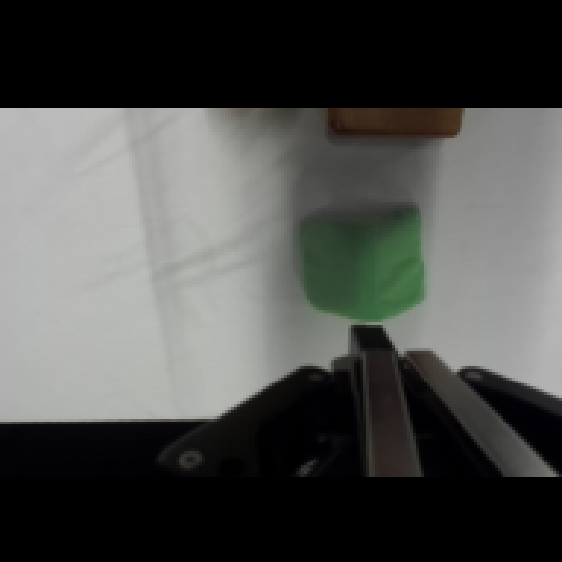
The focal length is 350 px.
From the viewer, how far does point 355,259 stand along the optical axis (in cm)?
26.6

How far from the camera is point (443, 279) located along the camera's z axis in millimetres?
302

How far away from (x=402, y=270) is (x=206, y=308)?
174 millimetres

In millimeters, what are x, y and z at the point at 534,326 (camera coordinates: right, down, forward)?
(231, 41, 309)

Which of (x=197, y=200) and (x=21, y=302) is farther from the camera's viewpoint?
(x=21, y=302)

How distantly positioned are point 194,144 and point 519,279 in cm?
29.3

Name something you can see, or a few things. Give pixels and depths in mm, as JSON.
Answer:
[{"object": "green triangle", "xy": [361, 261], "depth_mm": 265}]

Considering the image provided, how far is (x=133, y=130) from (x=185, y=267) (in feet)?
0.37

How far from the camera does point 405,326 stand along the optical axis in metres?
0.32

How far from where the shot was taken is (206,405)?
357 millimetres

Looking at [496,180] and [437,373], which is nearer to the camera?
[437,373]

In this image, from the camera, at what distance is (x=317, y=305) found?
304mm

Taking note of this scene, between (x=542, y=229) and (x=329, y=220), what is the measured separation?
177mm

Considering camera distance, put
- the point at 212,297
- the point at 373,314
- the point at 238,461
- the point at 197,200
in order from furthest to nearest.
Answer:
the point at 212,297, the point at 197,200, the point at 373,314, the point at 238,461

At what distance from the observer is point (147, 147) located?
0.29 m

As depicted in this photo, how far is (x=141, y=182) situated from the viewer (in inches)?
11.63

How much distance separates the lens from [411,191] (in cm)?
28.3

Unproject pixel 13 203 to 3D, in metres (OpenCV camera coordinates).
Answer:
(-0.220, -0.064, 0.308)
